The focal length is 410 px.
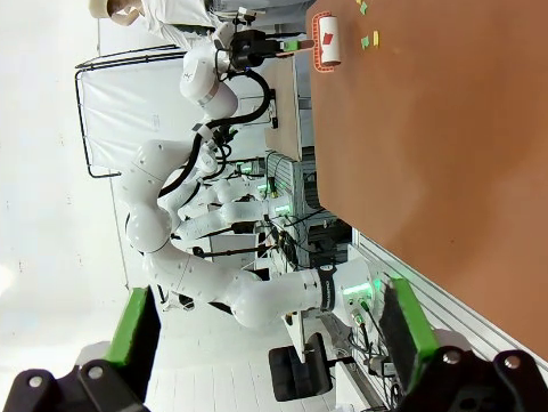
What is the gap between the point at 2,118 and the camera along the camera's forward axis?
3.265m

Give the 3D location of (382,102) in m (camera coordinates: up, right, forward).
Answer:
(0.195, 0.205, 0.745)

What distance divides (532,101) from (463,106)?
0.444 ft

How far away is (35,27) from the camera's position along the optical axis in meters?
3.161

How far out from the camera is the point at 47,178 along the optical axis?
346.2cm

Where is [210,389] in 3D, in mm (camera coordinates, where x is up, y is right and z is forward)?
(-1764, -610, 3669)

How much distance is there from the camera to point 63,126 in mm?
3399

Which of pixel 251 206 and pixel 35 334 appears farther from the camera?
pixel 35 334

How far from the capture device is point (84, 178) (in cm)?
352.6

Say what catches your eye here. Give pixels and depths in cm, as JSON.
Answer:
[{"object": "table", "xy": [479, 138], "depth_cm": 47.2}]

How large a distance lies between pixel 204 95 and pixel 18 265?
3567 millimetres

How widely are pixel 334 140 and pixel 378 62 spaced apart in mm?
350

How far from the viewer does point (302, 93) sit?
2.239 metres

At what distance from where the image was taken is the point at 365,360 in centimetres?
118.6

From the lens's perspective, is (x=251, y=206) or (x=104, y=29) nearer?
(x=251, y=206)

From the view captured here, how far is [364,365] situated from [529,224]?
997 millimetres

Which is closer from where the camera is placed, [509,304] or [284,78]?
[509,304]

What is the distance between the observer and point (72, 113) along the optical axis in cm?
339.0
